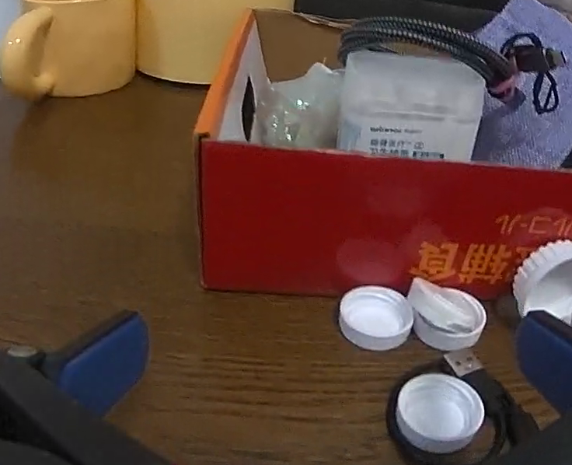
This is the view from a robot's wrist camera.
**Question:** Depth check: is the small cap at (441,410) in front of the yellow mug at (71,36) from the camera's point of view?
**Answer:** yes

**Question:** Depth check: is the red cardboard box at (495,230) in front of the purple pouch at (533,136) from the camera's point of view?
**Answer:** yes

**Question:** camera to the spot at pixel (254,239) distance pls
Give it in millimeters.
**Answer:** 230 mm

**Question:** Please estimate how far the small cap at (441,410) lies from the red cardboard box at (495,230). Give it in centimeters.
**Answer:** 7.8 cm

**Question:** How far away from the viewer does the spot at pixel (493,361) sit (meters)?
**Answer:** 0.220 m

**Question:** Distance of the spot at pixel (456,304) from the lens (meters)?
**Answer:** 0.227 m

